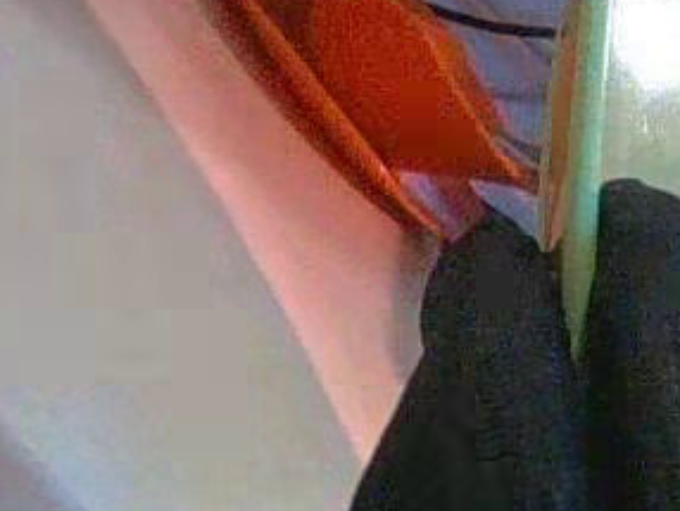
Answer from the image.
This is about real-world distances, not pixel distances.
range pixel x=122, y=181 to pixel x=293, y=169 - 12.7cm
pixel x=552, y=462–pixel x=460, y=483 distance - 0.6cm
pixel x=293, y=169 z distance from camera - 36.7cm
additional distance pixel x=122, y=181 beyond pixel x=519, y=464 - 18.2cm
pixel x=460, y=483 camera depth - 6.4cm
